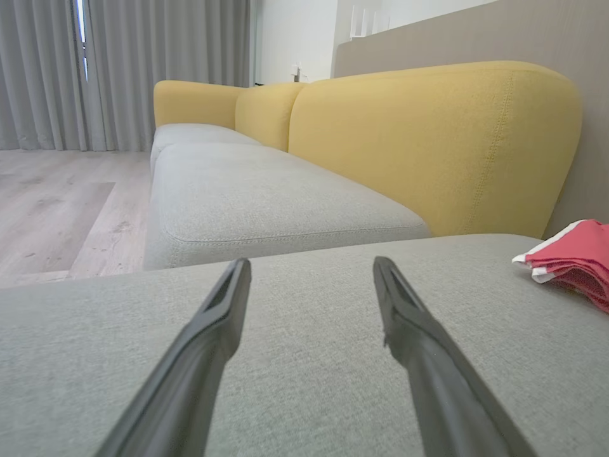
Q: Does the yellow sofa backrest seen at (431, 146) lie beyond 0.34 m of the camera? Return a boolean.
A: true
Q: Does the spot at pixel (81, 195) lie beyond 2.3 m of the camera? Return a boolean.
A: false
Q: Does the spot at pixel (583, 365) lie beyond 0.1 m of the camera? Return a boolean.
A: true
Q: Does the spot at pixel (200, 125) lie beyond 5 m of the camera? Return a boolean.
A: false
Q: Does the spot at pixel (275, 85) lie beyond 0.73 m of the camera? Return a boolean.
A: true
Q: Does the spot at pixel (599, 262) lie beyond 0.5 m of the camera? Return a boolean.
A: false
